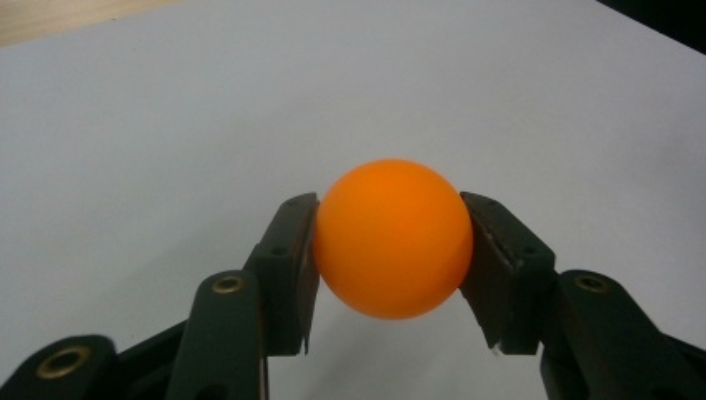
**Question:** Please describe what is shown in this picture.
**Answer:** The picture shows a smooth orange ball held between the two dark jaws of a gripper, with a plain pale surface behind it.

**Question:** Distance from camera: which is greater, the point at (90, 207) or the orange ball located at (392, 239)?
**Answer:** the point at (90, 207)

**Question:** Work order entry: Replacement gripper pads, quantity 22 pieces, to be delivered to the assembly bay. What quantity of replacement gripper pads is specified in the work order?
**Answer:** The work order specifies 22 pieces.

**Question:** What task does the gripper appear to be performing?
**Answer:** The gripper appears to be grasping and holding a ball.

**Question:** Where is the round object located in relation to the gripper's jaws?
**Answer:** Between the two jaws.

